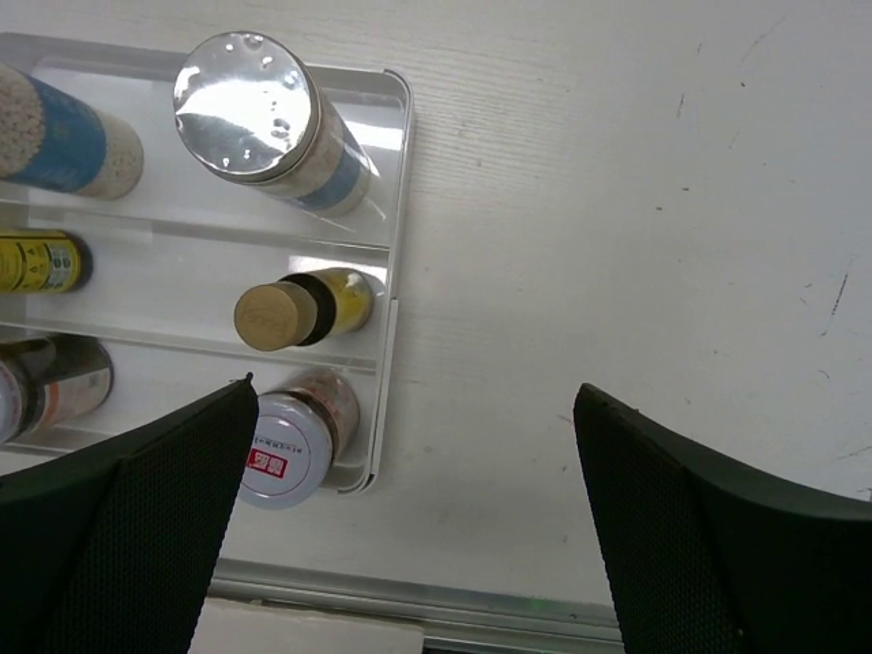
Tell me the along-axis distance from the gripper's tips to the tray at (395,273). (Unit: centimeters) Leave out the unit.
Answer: 17.3
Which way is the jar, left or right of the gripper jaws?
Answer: left
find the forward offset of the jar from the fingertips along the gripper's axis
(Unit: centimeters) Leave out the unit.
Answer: 4.7
